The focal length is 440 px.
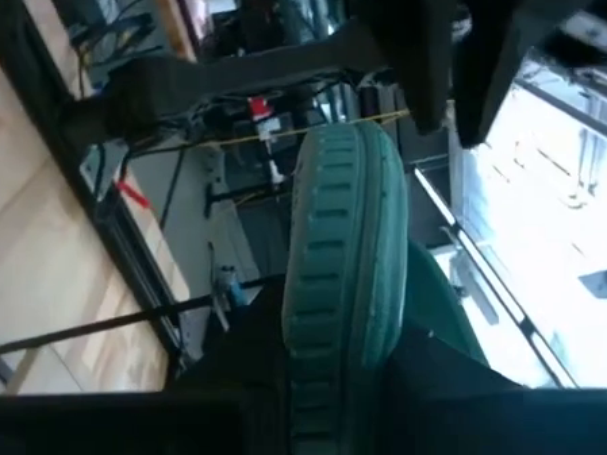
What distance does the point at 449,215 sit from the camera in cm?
465.5

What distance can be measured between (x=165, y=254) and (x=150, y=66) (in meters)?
0.37

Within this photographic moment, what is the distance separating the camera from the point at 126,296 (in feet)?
1.88

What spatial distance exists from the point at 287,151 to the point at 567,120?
100.47 inches

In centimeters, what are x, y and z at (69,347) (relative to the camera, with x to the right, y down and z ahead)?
(-22.9, 11.8, 42.0)

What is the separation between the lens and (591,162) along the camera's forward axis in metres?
3.15

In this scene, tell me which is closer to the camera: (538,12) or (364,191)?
(364,191)

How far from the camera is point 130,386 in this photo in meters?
0.52

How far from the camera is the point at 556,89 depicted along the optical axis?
3.34 meters

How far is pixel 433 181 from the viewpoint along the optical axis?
187.08 inches

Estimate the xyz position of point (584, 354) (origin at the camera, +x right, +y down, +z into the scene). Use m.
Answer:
(2.030, 0.919, 3.264)

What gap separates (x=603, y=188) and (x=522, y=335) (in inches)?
45.90

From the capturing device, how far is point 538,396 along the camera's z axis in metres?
0.04

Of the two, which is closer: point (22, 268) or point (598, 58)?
point (598, 58)

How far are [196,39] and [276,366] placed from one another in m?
1.74

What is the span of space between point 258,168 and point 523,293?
111.39 inches

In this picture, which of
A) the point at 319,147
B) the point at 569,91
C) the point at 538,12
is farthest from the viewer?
the point at 569,91

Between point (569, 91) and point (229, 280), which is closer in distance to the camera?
point (569, 91)

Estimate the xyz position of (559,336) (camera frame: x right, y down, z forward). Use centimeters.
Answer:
(199.6, 85.6, 352.6)

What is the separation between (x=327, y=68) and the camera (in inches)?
19.21

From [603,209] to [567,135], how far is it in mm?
593

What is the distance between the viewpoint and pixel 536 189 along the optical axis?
3724 mm

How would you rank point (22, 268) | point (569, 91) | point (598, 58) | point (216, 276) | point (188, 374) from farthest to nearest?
point (216, 276) > point (569, 91) > point (22, 268) > point (598, 58) > point (188, 374)
